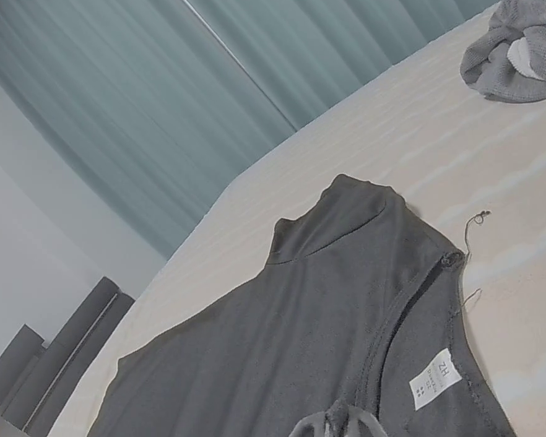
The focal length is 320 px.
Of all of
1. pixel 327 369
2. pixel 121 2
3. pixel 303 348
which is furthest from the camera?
pixel 121 2

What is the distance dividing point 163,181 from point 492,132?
6.994ft

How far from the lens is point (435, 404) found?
0.127 m

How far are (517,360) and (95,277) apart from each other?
254.8 centimetres

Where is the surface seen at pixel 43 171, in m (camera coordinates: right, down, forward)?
(-1.721, -0.374, 2.181)

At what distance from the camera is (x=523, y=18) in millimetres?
271

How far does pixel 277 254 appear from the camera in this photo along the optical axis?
411 millimetres

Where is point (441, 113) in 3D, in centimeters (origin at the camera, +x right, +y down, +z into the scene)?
(23.3, -15.4, 40.6)

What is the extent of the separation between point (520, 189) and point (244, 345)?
28.4 centimetres

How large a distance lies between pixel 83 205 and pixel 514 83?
103.91 inches

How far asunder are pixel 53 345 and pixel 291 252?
2.166m

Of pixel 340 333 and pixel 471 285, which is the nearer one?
pixel 471 285

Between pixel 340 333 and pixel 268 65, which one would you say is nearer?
pixel 340 333

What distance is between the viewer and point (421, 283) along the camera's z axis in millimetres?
192

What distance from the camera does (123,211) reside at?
2472 millimetres

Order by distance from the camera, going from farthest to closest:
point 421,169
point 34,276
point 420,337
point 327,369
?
point 34,276 → point 421,169 → point 327,369 → point 420,337

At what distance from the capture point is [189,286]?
678mm

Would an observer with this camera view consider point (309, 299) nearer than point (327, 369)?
No

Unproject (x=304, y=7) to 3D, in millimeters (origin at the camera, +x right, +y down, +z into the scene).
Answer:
(115, -966, 1331)

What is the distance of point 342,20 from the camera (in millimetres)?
1311

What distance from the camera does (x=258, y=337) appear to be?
301mm

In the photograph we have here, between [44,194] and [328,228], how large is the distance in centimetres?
249.0

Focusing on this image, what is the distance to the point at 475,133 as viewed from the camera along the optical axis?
0.974 feet
